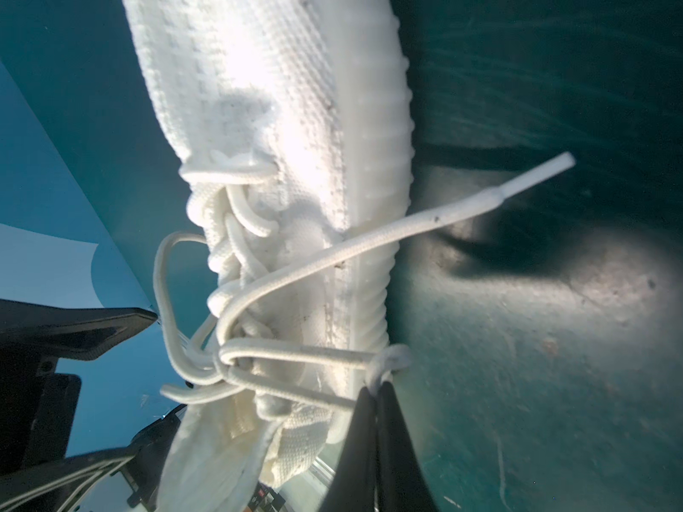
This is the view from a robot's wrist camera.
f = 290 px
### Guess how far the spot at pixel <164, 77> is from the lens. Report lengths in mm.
95 millimeters

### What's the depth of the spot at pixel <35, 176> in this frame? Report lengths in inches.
20 inches

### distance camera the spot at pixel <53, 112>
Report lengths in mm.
386 millimeters

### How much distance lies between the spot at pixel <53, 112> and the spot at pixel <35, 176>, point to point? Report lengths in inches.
7 inches

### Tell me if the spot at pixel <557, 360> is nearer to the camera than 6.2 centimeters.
no

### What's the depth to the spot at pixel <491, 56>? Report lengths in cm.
6 centimeters

